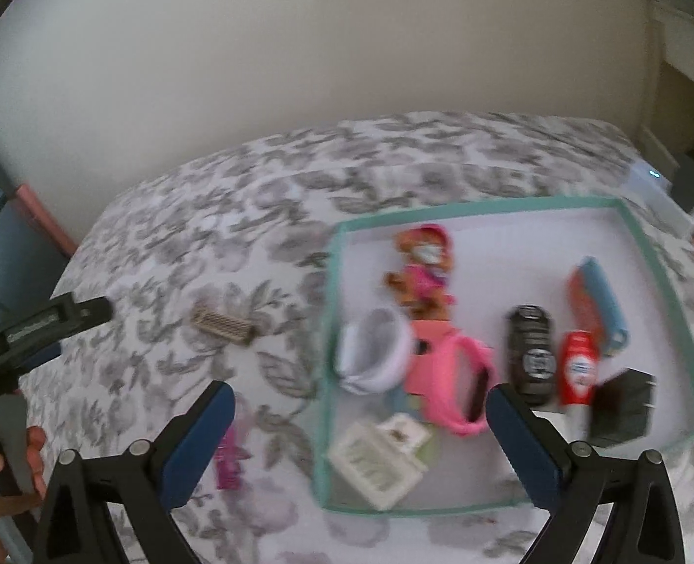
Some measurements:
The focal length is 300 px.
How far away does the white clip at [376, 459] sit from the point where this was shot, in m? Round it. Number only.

0.15

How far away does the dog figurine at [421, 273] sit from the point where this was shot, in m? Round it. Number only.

0.22

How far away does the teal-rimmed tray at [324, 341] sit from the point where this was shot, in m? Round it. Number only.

0.21

